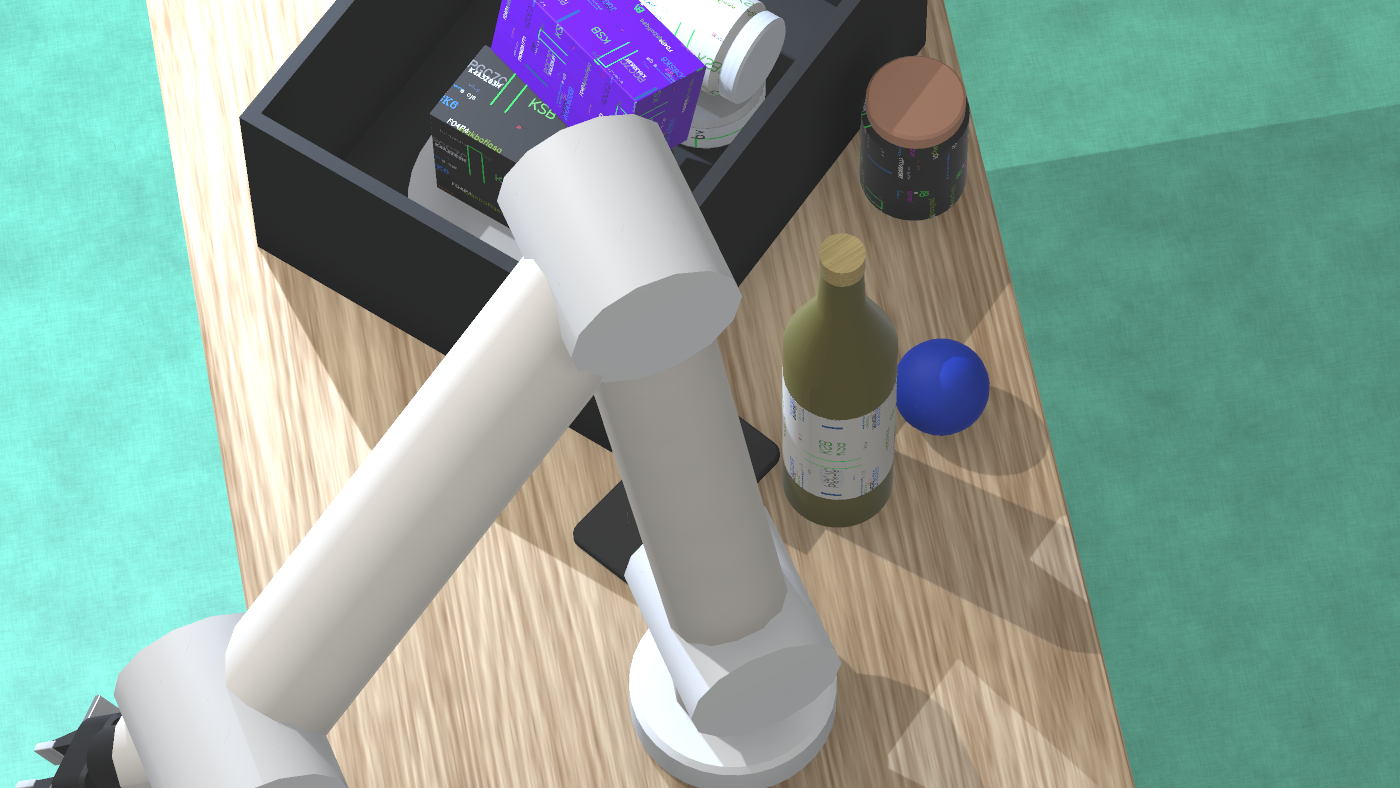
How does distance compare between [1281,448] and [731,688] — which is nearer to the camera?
[731,688]

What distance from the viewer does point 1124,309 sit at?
5.014 m

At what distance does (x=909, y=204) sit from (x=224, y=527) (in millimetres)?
943

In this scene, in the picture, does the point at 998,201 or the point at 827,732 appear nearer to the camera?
the point at 827,732

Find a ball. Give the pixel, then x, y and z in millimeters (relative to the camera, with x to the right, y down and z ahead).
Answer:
[941,387], at (164, -4, 4070)

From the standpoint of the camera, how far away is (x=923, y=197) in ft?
13.698

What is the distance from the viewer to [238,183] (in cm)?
422.9

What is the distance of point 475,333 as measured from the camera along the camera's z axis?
3.450m

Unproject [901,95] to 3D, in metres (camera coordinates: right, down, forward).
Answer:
(0.139, -0.206, 4.130)

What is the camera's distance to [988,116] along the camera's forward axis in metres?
5.109

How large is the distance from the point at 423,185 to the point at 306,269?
0.102 m

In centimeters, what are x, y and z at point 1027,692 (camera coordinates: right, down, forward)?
(22.0, 20.1, 402.5)

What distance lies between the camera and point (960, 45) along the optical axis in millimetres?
5145

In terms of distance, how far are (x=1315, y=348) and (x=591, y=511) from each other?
108.6 cm

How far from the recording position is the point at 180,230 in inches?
199.26

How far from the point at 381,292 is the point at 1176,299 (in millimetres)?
1075

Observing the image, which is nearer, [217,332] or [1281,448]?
[217,332]

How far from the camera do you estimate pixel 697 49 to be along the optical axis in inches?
163.93

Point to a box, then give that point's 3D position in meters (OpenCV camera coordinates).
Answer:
(601,61), at (-0.067, -0.225, 4.047)
